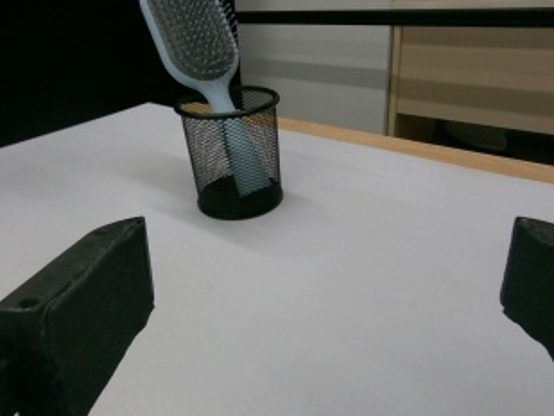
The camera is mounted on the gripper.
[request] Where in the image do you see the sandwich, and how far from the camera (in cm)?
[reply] Sandwich not found.
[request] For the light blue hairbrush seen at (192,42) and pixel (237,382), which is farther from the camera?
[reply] light blue hairbrush seen at (192,42)
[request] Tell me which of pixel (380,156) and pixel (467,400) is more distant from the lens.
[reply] pixel (380,156)
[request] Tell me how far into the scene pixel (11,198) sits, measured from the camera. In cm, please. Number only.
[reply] 42.0
